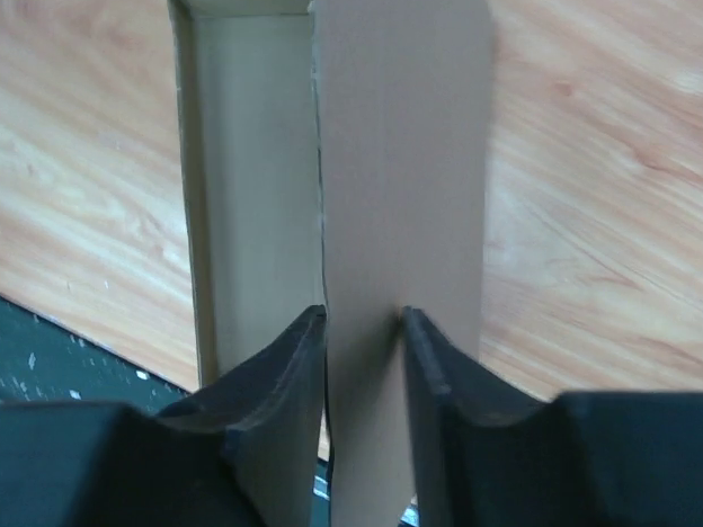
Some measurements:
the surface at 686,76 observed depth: 24.5 cm.
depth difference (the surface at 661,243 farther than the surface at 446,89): 5.3 cm.
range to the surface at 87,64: 27.0 cm.
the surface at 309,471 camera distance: 9.8 cm.
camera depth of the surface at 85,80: 27.2 cm.
